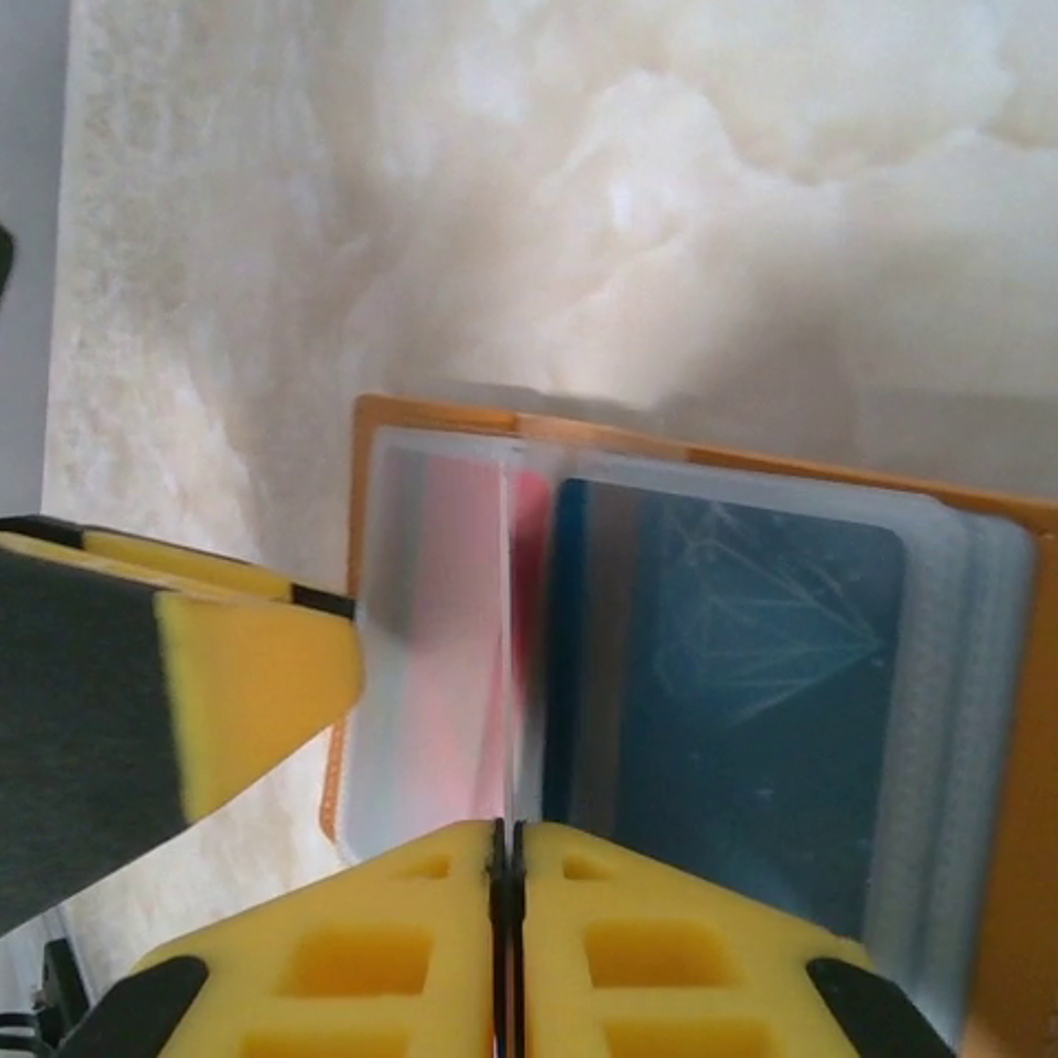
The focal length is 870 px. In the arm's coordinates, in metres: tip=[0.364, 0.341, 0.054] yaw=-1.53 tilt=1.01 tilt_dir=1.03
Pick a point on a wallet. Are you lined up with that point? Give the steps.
Wallet: pixel (882, 704)
Where the gripper would land if lowered straight down: (676, 822)
Offset right in the picture ≈ 0.029 m
Offset up in the picture ≈ 0.018 m
Picture right, in the arm's axes = (cos(yaw), sin(yaw)) = (cos(-1.53), sin(-1.53)) = (0.041, -0.999)
Picture up, in the arm's axes = (-sin(yaw), cos(yaw)) = (0.999, 0.041)
Move = offset right × picture right + offset up × picture up = 0.029 × (0.041, -0.999) + 0.018 × (0.999, 0.041) = (0.019, -0.028) m
Target = tip + move = (0.364, 0.341) + (0.019, -0.028) = (0.383, 0.313) m
Length of the move = √(0.019² + (-0.028)²) = 0.034 m
Lined up (within 0.02 m)? 0.034 ≥ 0.02, so no
